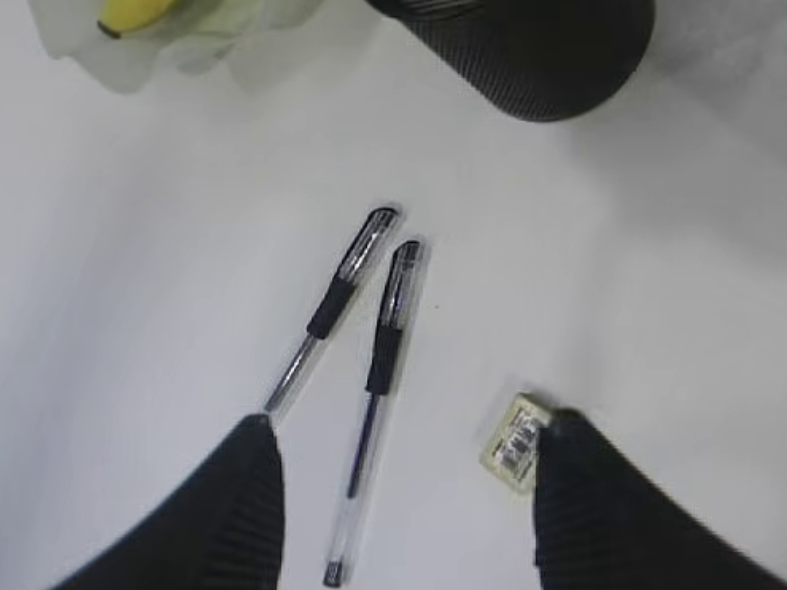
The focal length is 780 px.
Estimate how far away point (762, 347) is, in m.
0.276
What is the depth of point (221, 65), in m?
0.436
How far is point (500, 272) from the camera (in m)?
0.330
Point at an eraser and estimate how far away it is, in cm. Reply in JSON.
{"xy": [515, 438], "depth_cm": 30.4}
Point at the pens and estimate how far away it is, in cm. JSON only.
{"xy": [377, 382], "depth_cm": 33.9}
